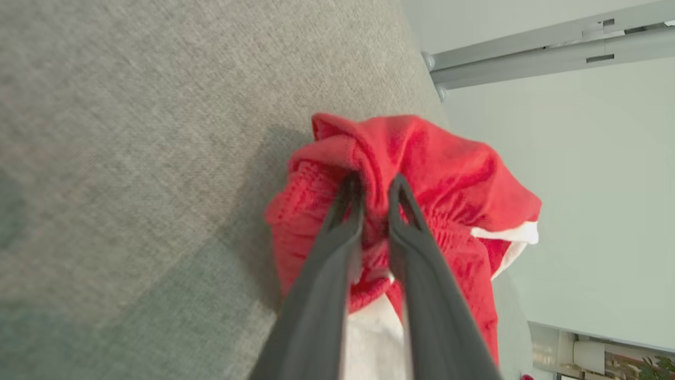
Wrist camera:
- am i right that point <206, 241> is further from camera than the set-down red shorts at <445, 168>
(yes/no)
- no
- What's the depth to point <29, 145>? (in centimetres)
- approximately 7.9 cm
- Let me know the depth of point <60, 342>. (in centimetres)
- approximately 8.4 cm
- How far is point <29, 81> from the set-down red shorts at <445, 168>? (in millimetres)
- approximately 131 mm
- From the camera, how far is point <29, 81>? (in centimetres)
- approximately 7.8 cm
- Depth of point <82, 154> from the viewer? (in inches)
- approximately 3.4 in
